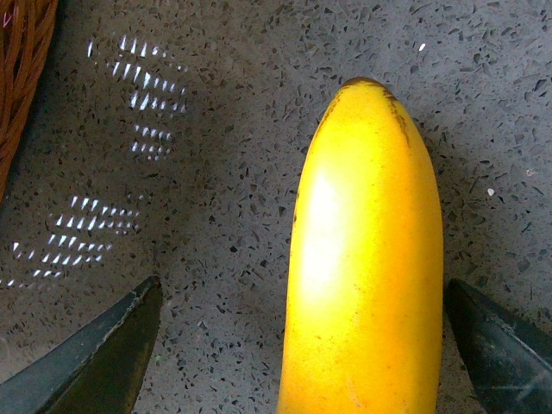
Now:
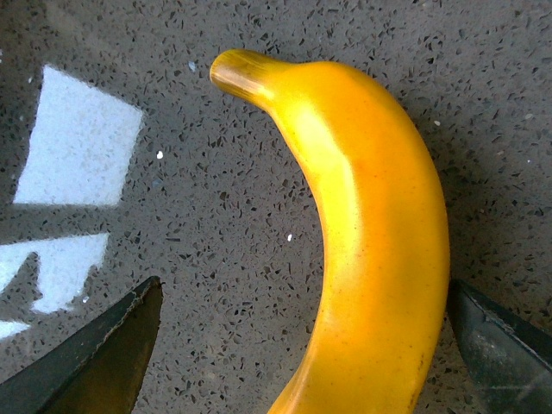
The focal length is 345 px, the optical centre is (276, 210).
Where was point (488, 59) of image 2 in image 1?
out of view
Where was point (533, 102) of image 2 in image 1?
out of view
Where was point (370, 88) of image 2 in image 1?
moved
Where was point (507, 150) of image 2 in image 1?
out of view
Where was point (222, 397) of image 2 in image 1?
out of view
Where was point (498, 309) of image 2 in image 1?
on the gripper
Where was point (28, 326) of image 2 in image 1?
out of view
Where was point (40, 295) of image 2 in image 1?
out of view
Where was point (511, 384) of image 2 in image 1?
on the gripper
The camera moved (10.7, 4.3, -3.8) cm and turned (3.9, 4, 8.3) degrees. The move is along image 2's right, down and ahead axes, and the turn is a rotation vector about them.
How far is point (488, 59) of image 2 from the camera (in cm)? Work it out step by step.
Same point in image 1: out of view, so can't triangulate
Depth ≈ 11.9 cm
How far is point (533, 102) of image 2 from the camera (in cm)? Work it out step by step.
Same point in image 1: out of view, so can't triangulate
Depth ≈ 11.7 cm
